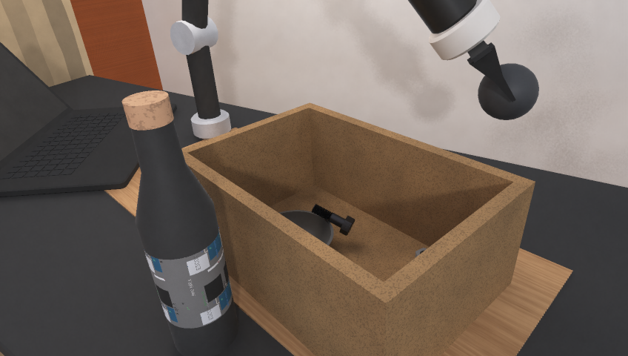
Is the bolt at pixel x=335, y=219 out past 30cm from the camera?
=> yes
Distance of the surface at x=400, y=281 relative to the bottle at pixel x=180, y=233 (centimeters)?
=> 15.9cm
Q: distance between the bolt at pixel x=335, y=219 and the ball at pixel x=518, y=87 (centimeters)?
=> 25.3cm
How far does the surface at x=312, y=10 lie from the point of view of this shot (centimeters)?
=> 99.7cm
Please report the distance between the lens and the ball at pixel x=518, y=87. (Unit: centimeters)
=> 47.8cm
I'd like the distance from the camera to the bottle at pixel x=180, y=233. (Unit: centimeters)
=> 31.1cm
how far is it the surface at x=161, y=259 to the surface at x=232, y=261
(Unit: centimeters)
=> 12.5cm
Can you tell how much farther the camera is from the surface at x=551, y=260 than from the surface at x=457, y=236 (centimeters)?
=> 14.9cm
